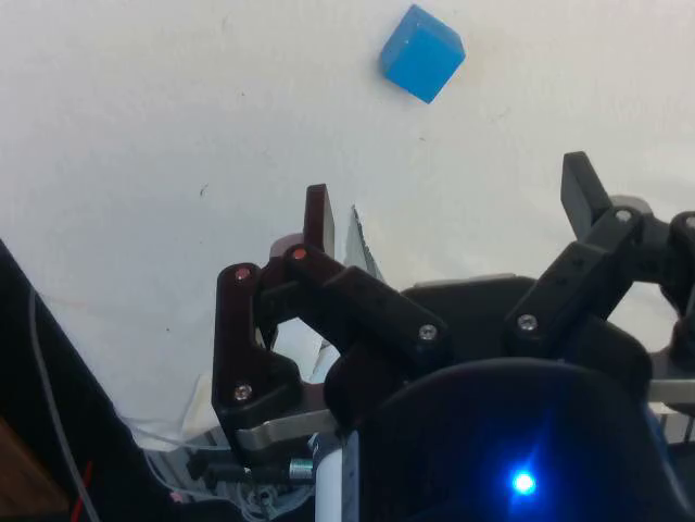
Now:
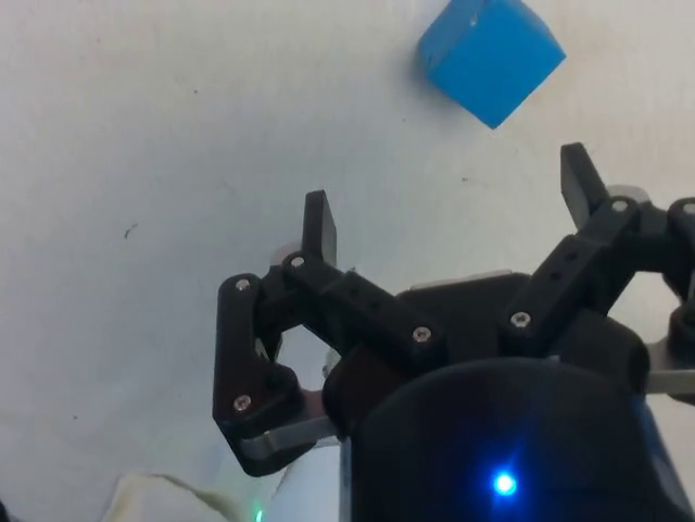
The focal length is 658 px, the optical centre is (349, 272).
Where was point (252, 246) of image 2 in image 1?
[283, 196]
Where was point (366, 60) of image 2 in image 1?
[347, 67]
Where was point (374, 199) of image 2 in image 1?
[362, 158]
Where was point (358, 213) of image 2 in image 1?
[352, 168]
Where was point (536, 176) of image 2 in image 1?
[468, 134]
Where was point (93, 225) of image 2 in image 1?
[179, 188]
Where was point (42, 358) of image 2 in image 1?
[145, 287]
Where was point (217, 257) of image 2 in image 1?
[261, 205]
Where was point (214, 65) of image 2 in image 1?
[253, 78]
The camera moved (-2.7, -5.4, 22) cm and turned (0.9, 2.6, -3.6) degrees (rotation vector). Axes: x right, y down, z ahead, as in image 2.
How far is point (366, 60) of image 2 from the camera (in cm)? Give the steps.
In image 1: (347, 67)
Lens distortion: small
Corrected for the turn = (347, 67) rotated by (-0.9, -2.6, 3.6) degrees = (330, 77)
Disparity in x = 330 − 366 = -36 px
Pixels from centre = 330 − 349 = -19 px
Depth = (focal length × move right − pixels from centre × move ahead) ÷ disparity = (658 × (-2.7) − (-19) × 22) ÷ (-36) = (-1776.6 − (-418)) ÷ (-36) = -1358.6 ÷ (-36) = 37.7 cm
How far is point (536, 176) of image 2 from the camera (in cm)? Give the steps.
In image 1: (468, 134)
Lens distortion: small
Corrected for the turn = (468, 134) rotated by (-0.9, -2.6, 3.6) degrees = (445, 152)
Disparity in x = 445 − 536 = -91 px
Pixels from centre = 445 − 349 = 96 px
Depth = (focal length × move right − pixels from centre × move ahead) ÷ disparity = (658 × (-2.7) − 96 × 22) ÷ (-91) = (-1776.6 − 2112) ÷ (-91) = -3888.6 ÷ (-91) = 42.7 cm
